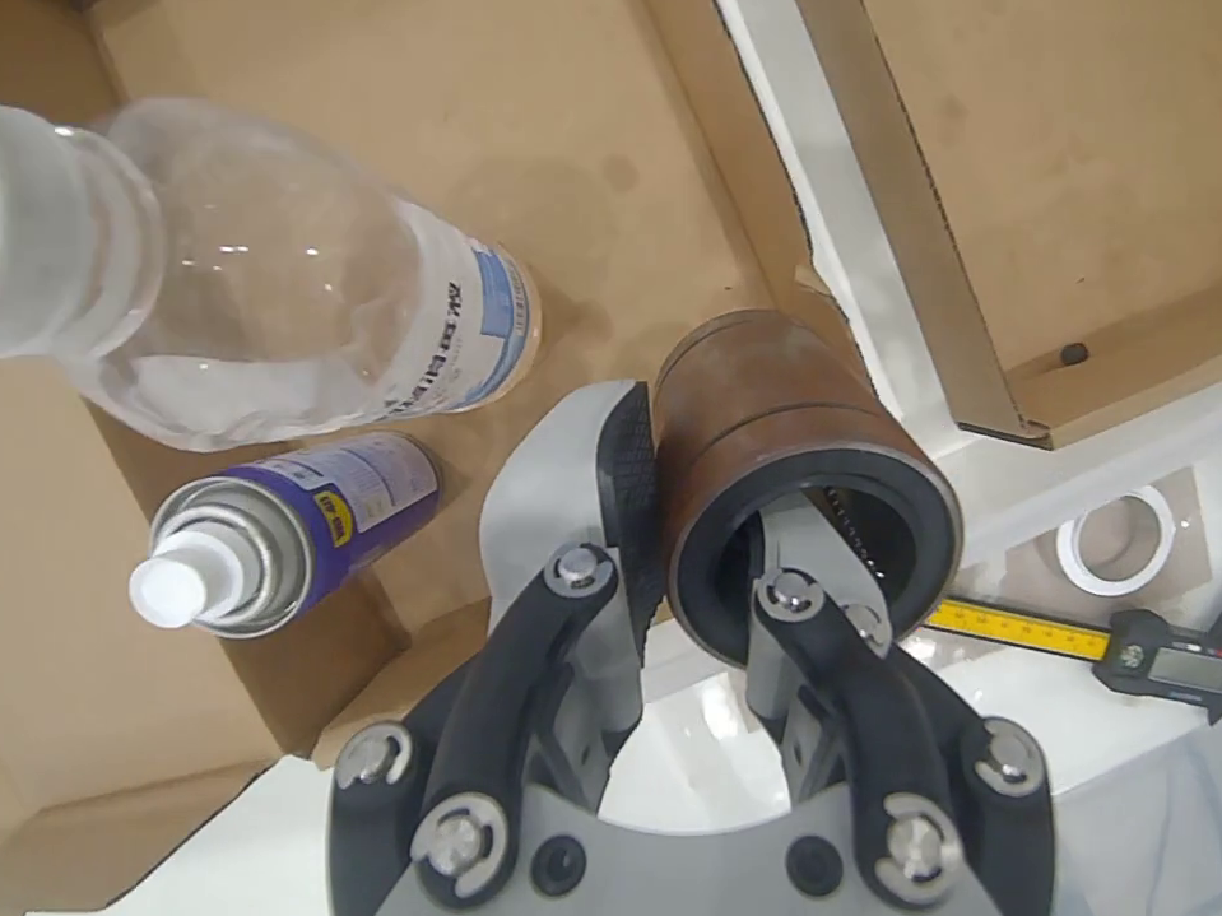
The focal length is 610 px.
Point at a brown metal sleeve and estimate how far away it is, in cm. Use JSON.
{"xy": [797, 450], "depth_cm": 10.5}
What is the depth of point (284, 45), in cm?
22.6
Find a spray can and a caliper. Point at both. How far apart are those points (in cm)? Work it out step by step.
Spray can: pixel (291, 525), depth ≈ 15.3 cm
Caliper: pixel (1157, 646), depth ≈ 24.5 cm
Offset across the image ≈ 30.5 cm
Depth offset = 24.5 − 15.3 = 9.2 cm
Straight-line distance = √(offset across the image² + depth offset²) = √(30.5² + 9.2²) = 31.9 cm
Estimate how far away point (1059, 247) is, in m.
0.240
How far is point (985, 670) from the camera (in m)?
0.262
